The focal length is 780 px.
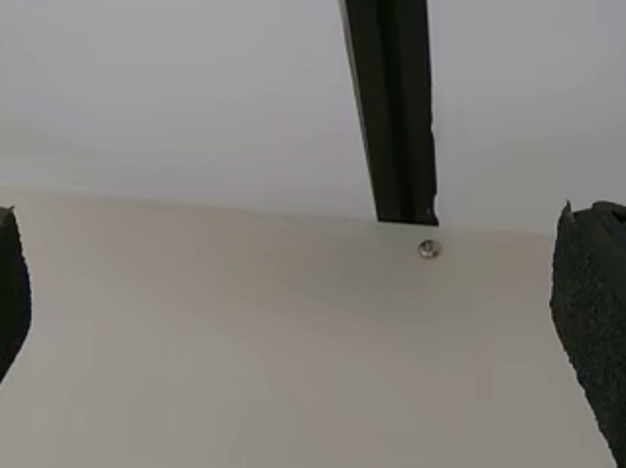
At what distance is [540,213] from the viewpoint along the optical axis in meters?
0.47

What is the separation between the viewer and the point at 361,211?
1.647 feet

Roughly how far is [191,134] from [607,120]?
0.24 metres

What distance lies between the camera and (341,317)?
0.47 meters

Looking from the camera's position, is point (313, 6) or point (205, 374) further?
point (205, 374)

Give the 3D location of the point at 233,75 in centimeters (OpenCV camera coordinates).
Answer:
(-4.4, -8.8, 42.9)

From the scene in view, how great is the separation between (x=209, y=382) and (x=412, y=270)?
0.14 m

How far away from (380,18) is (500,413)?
0.22m

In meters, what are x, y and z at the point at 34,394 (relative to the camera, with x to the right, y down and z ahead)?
(-0.165, 0.095, 0.473)

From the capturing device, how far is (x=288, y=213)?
52.2 cm

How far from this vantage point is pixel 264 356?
1.518ft

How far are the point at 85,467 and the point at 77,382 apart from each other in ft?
0.17

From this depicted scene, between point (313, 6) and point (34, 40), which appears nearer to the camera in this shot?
point (313, 6)

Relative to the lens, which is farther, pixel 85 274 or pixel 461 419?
pixel 85 274

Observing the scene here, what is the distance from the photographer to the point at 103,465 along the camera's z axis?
0.44 m

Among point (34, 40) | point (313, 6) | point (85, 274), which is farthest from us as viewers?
point (85, 274)

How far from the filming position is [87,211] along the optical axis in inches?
21.75

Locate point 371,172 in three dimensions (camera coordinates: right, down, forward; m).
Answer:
(0.035, -0.038, 0.468)

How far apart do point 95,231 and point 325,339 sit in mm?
186

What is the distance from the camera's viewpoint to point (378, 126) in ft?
1.41

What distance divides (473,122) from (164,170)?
0.21 meters

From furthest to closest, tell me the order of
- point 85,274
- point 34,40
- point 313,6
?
point 85,274 → point 34,40 → point 313,6

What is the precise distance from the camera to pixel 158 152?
501 mm
